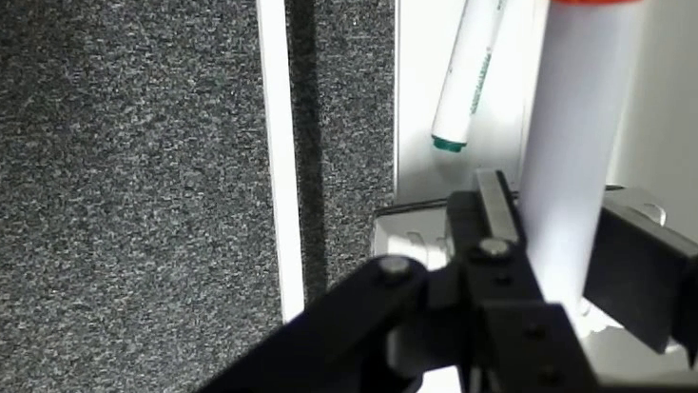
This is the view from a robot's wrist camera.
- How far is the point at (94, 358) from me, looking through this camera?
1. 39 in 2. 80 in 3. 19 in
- 1. 39 in
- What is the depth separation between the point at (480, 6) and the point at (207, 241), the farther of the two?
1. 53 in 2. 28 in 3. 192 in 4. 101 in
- 2. 28 in
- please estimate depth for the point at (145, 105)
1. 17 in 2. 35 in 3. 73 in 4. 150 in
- 2. 35 in
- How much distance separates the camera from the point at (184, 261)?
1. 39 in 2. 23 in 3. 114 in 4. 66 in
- 1. 39 in
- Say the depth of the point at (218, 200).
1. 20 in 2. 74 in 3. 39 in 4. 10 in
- 3. 39 in
